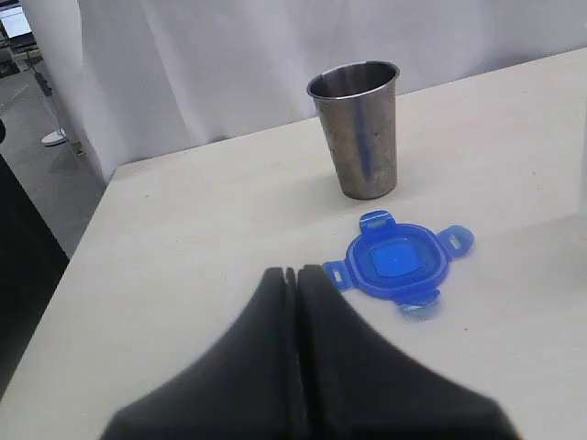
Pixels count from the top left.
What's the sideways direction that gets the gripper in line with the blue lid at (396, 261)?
Right.
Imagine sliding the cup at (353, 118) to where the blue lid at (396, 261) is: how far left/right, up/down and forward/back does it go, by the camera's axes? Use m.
Right 0.032 meters / down 0.126 meters / back 0.033 meters.
